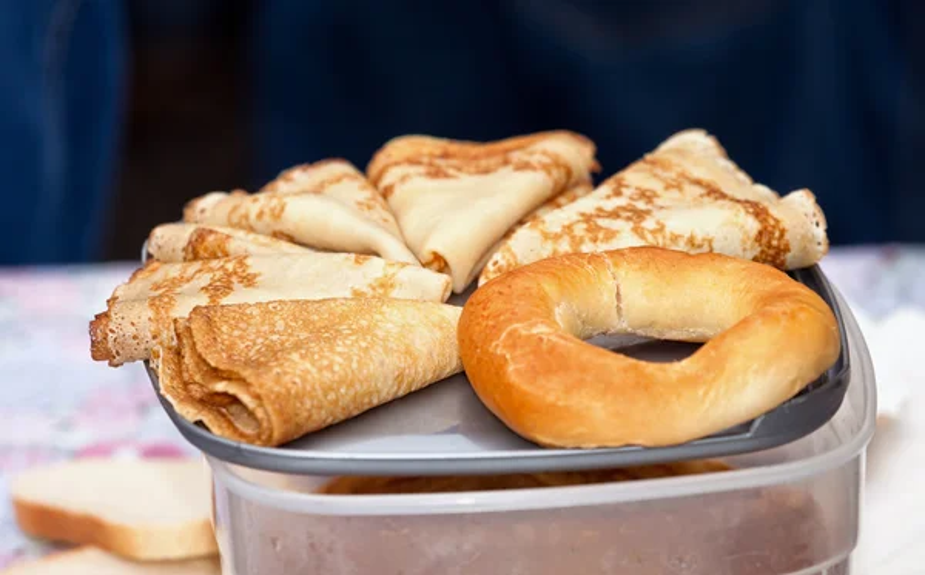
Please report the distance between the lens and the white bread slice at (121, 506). The distance between the camera and the white bread slice at (121, 506) comes out to 0.635 metres.
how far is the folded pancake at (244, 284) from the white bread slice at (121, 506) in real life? The white bread slice at (121, 506) and the folded pancake at (244, 284) sit about 0.143 metres from each other.
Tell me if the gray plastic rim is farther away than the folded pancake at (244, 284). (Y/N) N
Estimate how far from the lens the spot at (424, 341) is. The distance between the camera and the spot at (424, 341) comes out to 0.489 metres.
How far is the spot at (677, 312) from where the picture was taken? In this image, the depth of the spot at (677, 312) is roughly 0.495 metres.
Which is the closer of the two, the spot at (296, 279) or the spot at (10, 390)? Of the spot at (296, 279) and the spot at (10, 390), the shallower in depth is the spot at (296, 279).
